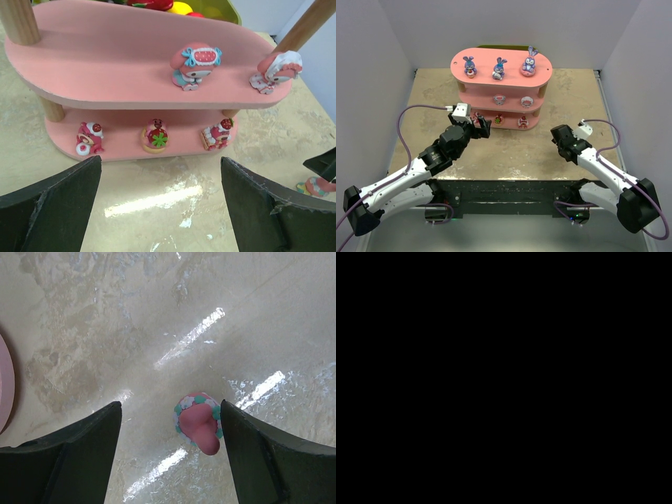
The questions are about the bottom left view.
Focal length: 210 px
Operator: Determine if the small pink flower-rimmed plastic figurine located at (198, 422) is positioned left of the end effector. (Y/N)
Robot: N
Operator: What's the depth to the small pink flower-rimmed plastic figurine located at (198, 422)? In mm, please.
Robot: 146 millimeters
